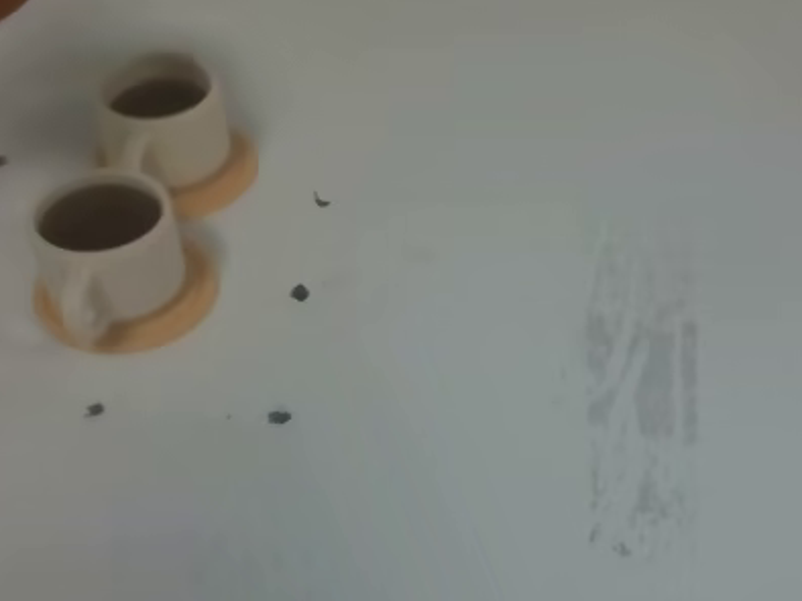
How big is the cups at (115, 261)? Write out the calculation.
Actual size ≈ 6.1 cm
Endpoints: (75, 179), (143, 316)
Size in pixels = √((143 - 75)² + (316 - 179)²) = 153 px
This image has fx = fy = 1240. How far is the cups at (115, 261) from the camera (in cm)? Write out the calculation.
Depth = focal length · actual size / size in pixels = 1240 · 6.1 / 153 = 49.4 cm
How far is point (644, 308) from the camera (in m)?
0.513
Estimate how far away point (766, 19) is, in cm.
66.6
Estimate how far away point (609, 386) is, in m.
0.483
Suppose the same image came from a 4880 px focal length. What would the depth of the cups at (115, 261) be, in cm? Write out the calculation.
Depth = focal length · actual size / size in pixels = 4880 · 6.1 / 153 = 194.6 cm
